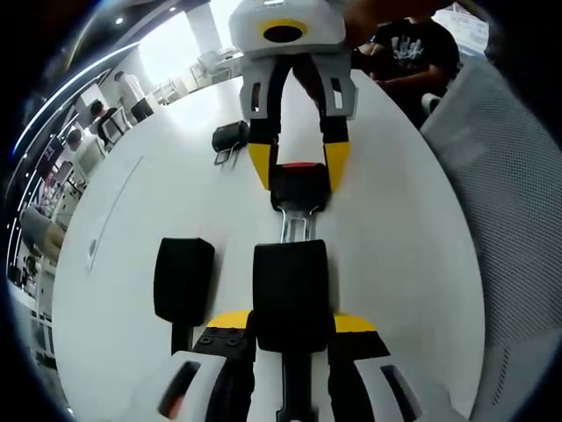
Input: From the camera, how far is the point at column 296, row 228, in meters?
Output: Maybe 0.172 meters.
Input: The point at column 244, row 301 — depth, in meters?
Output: Roughly 0.146 meters.
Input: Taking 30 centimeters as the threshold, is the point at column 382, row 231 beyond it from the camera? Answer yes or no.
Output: No
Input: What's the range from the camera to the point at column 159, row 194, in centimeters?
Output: I'd estimate 23.4 centimeters.
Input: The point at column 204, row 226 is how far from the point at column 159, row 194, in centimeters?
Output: I'd say 12.4 centimeters.
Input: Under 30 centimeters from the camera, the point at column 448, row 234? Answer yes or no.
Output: Yes
